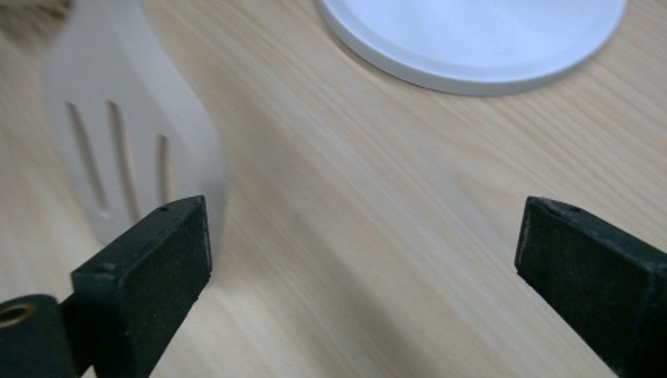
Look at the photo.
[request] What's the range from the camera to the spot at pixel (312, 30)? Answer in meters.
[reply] around 0.219 m
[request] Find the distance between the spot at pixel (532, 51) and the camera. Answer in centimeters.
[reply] around 20.0 cm
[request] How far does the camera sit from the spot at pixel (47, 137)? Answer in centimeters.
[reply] around 19.0 cm
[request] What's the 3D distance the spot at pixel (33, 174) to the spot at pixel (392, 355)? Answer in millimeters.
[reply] around 207 mm
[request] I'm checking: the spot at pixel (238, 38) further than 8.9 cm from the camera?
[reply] yep
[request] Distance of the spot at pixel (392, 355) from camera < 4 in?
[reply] nope
